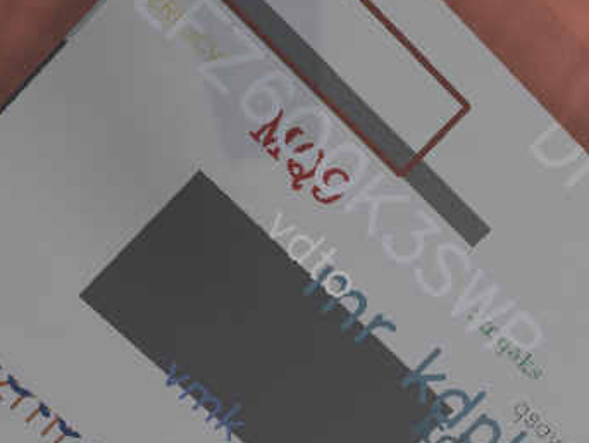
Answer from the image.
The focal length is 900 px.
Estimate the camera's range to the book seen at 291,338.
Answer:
138 mm.
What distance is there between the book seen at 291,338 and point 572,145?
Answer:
52 mm.
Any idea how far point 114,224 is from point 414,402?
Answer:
53 mm.
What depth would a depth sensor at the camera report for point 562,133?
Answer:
131 mm.
